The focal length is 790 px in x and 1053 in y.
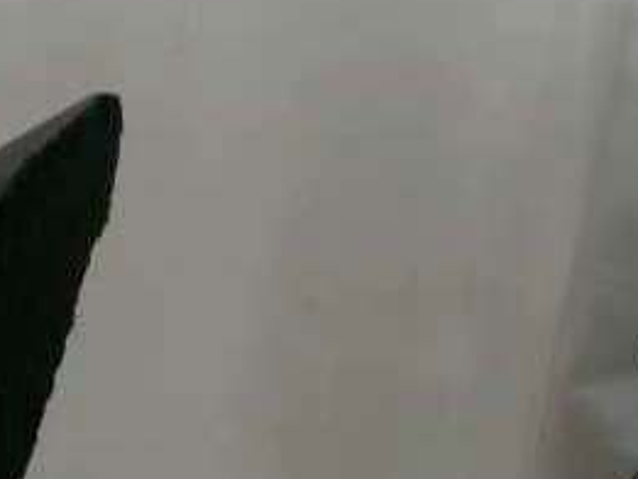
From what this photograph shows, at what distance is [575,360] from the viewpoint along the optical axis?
1.479 ft

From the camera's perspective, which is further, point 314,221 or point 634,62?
point 314,221

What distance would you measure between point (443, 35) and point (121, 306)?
9.83 inches

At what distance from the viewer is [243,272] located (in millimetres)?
520

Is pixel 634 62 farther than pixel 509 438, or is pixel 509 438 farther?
pixel 509 438

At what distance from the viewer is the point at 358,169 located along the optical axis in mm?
491

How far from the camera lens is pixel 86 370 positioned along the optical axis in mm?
553

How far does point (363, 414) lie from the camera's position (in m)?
0.539

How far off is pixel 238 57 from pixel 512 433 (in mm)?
256

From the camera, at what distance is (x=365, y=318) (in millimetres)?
520

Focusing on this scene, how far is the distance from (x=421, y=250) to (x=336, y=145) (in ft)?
0.243

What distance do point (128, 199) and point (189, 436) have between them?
132 mm

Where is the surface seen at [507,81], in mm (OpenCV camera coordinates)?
(113, -71, 466)

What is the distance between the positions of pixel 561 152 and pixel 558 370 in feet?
0.318

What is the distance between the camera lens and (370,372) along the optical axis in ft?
1.739

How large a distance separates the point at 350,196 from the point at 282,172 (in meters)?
0.044

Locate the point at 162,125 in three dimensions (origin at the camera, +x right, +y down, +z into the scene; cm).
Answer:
(-9.7, -5.4, 49.8)

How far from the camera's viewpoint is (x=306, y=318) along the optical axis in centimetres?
52.4

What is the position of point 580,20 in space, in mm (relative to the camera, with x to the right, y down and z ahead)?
(153, -96, 450)

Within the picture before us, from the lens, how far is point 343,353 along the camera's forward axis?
1.733 feet
